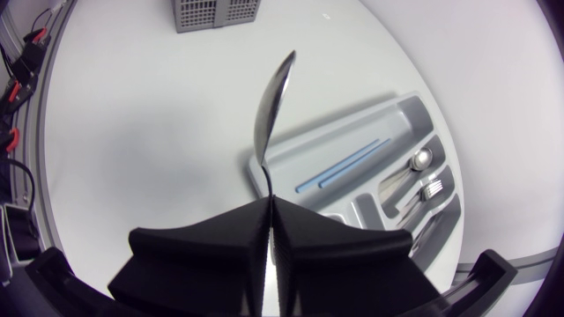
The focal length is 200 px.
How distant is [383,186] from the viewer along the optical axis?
27.7 cm

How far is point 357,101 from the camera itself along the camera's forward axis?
322mm

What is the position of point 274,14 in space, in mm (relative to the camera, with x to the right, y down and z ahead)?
(1, -272, 341)

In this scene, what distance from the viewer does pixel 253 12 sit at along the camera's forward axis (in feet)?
0.95

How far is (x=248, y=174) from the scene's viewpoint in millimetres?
230

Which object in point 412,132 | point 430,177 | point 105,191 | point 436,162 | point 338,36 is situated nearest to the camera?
point 105,191

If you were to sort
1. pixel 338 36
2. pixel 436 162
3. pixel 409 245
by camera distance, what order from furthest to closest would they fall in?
1. pixel 338 36
2. pixel 436 162
3. pixel 409 245

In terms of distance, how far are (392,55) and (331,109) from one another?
1.100 feet

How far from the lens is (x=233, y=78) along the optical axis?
0.27 meters

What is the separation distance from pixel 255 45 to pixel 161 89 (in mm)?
164

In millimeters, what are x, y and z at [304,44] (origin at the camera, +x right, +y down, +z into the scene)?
(56, -191, 331)

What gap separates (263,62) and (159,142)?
190mm

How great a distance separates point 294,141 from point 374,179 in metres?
0.11

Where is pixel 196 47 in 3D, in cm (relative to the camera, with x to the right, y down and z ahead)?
(-11.9, -15.7, 26.6)

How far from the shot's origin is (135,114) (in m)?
0.21

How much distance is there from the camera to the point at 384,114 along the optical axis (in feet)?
1.04

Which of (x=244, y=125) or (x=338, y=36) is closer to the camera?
(x=244, y=125)

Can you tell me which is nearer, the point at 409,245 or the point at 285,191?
the point at 409,245

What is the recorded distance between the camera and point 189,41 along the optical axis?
0.27 m

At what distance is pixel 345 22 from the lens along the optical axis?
1.358 ft

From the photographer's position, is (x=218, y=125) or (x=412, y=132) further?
(x=412, y=132)

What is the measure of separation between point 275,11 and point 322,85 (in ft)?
0.67

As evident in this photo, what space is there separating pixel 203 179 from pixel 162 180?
4.8 cm
